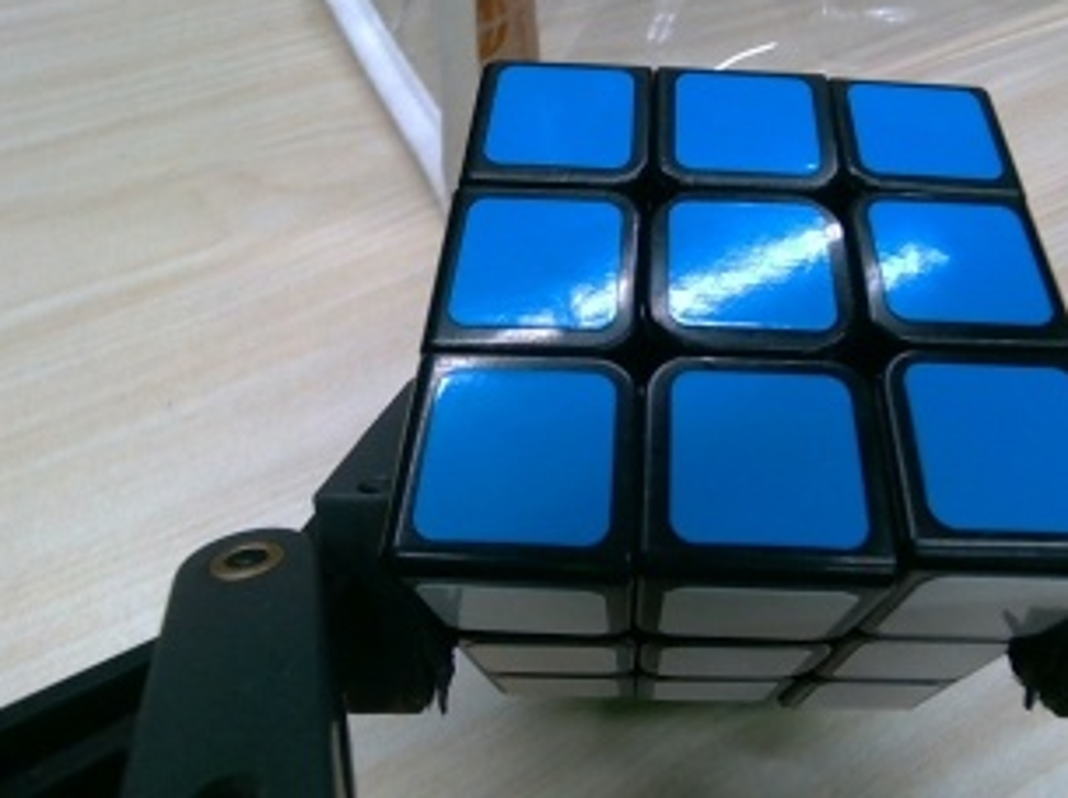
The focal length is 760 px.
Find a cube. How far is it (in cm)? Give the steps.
Pixel: (516, 456)
Edge pixels: (400, 488), (631, 501)
Apparent size = sqrt((631 - 400)^2 + (501 - 488)^2) = 231 px
Actual size: about 1.7 cm
Depth = focal length * actual size / apparent size = 760 * 1.7 / 231 = 5.6 cm
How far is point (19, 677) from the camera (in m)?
0.12
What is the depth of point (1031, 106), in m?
0.21
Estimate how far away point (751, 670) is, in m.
0.08
